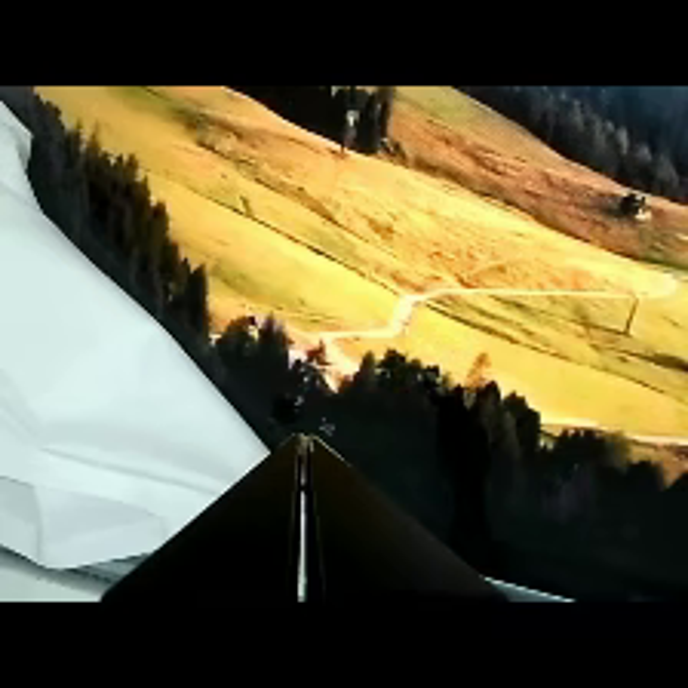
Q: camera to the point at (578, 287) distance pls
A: around 399 mm
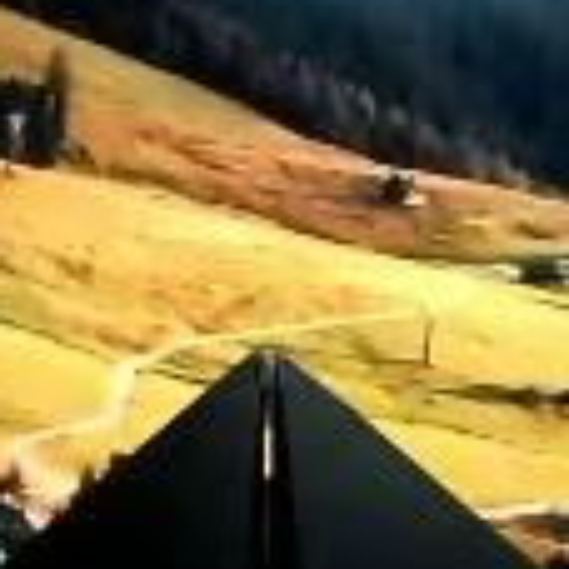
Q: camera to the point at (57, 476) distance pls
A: around 472 mm
